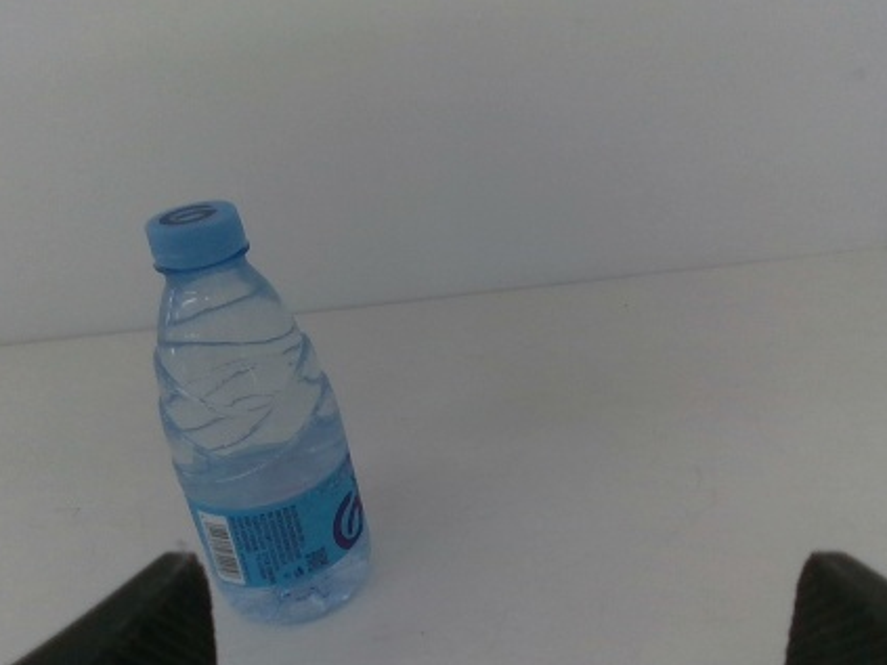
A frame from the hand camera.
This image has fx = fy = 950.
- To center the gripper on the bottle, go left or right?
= left
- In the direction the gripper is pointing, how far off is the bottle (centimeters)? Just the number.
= 21.1
